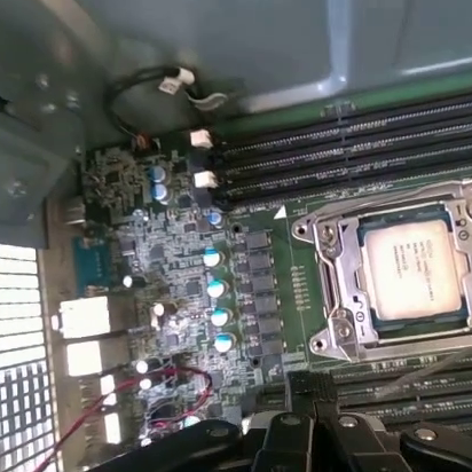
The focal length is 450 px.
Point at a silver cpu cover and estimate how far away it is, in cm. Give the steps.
Location: (425, 264)
Edge pixels: (397, 191), (427, 353)
Span in pixels = sqrt((427 - 397)**2 + (353 - 191)**2) = 165 px
True span ~ 7.6 cm
Distance = focal length * true span / span in pixels = 450 * 7.6 / 165 = 20.7 cm
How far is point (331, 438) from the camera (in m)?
0.110
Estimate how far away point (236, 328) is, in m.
0.222
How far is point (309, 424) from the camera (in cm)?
11.3
